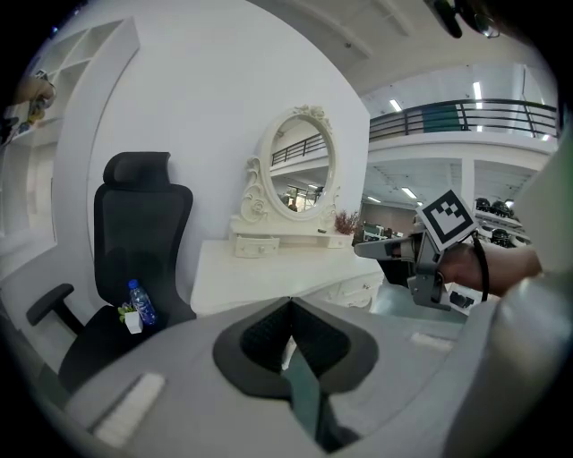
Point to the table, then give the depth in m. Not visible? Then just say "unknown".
column 260, row 268, 0.43 metres

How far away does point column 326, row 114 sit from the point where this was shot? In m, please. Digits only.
0.69

